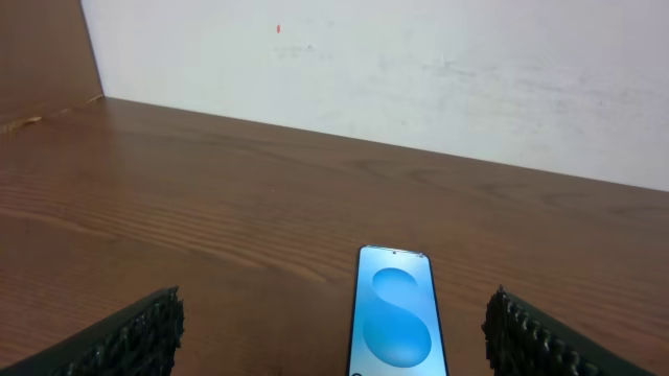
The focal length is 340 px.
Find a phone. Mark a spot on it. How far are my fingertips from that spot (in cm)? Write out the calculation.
Where the fingertips would meet: pixel (333, 308), depth ≈ 9.5 cm
Phone: pixel (395, 346), depth ≈ 26.4 cm
Ahead = object depth - fingertip depth = 26.4 - 9.5 = 16.9 cm
Right of the fingertips ≈ 4.7 cm
Down from the fingertips ≈ 9.0 cm
Total distance = √(ahead² + right² + down²) = √(16.9² + 4.7² + 9.0²) = 19.7 cm
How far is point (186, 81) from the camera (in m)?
0.620
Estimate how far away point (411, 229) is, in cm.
40.9
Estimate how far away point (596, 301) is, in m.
0.338
